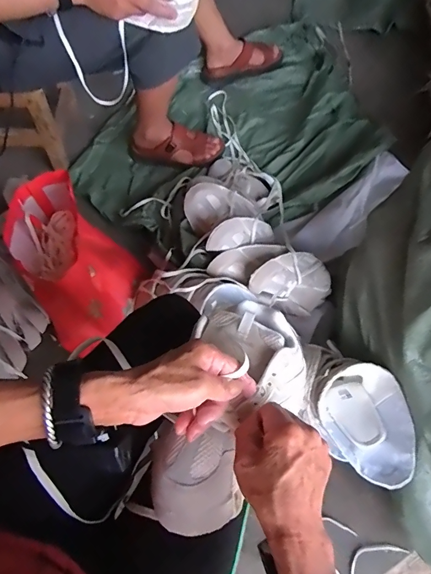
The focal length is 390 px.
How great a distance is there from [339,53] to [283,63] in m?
0.236

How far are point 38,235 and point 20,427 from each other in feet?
2.286

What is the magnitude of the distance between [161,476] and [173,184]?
0.960m

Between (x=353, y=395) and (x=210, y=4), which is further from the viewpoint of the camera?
(x=210, y=4)

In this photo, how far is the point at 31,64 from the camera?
0.967 m

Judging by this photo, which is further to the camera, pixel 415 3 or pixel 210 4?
pixel 415 3

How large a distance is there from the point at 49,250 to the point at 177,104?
2.918ft

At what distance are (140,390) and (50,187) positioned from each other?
78.6 centimetres

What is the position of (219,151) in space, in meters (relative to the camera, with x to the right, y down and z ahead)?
(0.008, -0.427, 1.291)

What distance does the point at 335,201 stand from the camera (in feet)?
3.773

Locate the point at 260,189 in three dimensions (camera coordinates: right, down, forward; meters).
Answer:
(0.126, -0.276, 1.161)

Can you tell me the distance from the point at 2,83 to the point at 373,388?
1.155 m

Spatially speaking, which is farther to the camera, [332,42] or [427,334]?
[332,42]

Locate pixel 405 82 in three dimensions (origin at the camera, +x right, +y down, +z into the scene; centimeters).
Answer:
(79.4, -85.0, 178.5)

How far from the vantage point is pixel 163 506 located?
349mm

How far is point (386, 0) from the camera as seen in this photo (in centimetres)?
170.7

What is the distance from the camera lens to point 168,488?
34.2 cm

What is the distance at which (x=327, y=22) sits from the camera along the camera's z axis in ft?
5.669

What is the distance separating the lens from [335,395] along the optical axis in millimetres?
782

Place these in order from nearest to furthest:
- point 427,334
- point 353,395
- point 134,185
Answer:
1. point 427,334
2. point 353,395
3. point 134,185

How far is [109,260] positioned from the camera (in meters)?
0.895

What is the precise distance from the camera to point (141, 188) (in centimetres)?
127.9

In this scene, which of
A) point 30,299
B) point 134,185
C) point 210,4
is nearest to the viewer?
point 30,299
